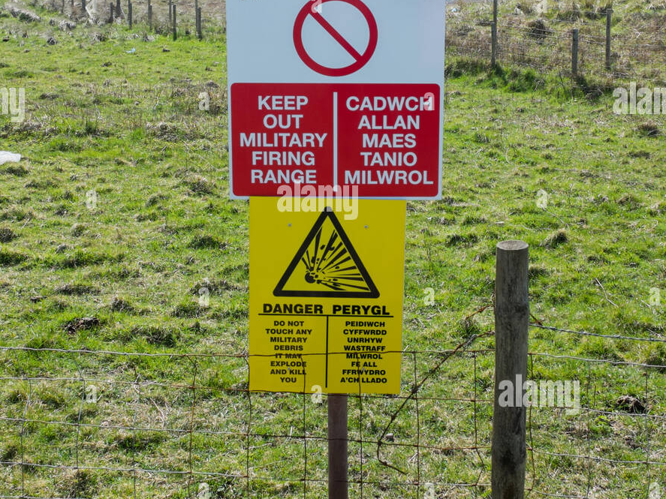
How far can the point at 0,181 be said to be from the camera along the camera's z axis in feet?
43.6

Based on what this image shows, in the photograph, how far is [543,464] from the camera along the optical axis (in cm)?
632

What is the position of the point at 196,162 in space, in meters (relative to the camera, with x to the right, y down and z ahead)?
(-2.68, -1.71, 14.68)

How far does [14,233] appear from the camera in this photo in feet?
36.8

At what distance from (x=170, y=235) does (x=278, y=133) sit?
7616mm

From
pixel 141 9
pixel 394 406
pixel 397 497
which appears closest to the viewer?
pixel 397 497

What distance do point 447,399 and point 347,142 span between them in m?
3.54

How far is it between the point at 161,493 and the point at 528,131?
518 inches

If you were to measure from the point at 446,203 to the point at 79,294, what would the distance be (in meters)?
6.27

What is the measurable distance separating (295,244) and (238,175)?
0.50 meters

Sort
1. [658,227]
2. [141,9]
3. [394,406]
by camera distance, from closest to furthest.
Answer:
1. [394,406]
2. [658,227]
3. [141,9]

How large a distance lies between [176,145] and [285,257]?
1214cm

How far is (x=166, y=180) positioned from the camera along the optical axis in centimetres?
1375

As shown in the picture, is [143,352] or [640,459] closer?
[640,459]

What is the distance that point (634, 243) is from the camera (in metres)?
11.1

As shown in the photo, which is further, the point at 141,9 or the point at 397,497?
the point at 141,9

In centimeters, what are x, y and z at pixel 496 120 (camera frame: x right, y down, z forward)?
(386, -305, 1781)

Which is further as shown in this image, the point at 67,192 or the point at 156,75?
the point at 156,75

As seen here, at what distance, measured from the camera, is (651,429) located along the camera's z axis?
22.4ft

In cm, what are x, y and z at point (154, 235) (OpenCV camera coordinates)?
(-271, -22, 1137)

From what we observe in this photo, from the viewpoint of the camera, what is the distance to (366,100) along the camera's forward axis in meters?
4.01

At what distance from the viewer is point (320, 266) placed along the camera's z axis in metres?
4.12

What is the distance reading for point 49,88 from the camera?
19.7 meters
